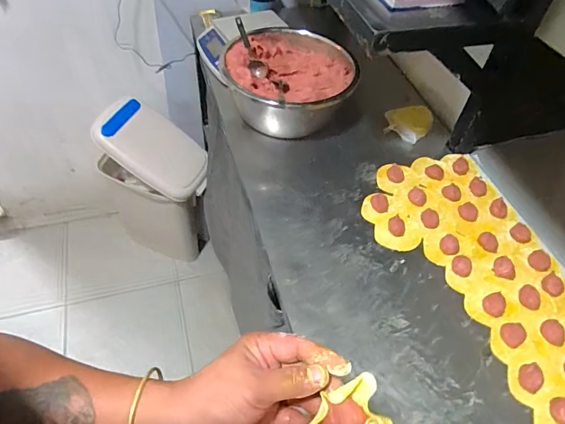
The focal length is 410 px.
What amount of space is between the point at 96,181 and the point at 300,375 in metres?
1.436

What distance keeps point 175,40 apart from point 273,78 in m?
0.474

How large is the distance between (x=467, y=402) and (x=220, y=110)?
81.5cm

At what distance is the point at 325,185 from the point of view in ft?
2.610

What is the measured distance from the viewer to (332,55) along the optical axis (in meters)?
0.924

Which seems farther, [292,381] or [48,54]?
[48,54]

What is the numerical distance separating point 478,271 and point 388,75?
0.570 metres

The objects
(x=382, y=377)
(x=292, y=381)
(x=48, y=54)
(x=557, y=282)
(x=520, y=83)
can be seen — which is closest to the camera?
(x=292, y=381)

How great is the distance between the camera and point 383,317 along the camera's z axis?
2.092ft

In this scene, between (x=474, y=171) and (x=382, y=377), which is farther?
(x=474, y=171)

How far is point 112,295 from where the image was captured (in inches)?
61.05

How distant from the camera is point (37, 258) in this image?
1.604 meters

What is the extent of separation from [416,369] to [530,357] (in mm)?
174

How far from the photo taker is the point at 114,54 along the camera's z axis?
119.0cm

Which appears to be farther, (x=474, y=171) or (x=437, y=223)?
(x=474, y=171)

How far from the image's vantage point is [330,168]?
0.832m

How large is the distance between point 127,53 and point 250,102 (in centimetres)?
58.9

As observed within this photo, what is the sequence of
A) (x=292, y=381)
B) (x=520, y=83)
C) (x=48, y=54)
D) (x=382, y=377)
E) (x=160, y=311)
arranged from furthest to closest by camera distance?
1. (x=160, y=311)
2. (x=48, y=54)
3. (x=520, y=83)
4. (x=382, y=377)
5. (x=292, y=381)

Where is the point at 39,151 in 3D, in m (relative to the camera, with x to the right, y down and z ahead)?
(-0.863, -0.217, 1.458)

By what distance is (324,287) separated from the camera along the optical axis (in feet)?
2.200

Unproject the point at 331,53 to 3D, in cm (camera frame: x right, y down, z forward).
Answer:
(11.0, -35.7, 92.3)

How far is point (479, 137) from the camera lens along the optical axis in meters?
0.889

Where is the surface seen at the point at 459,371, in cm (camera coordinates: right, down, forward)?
(25.4, 22.9, 58.9)
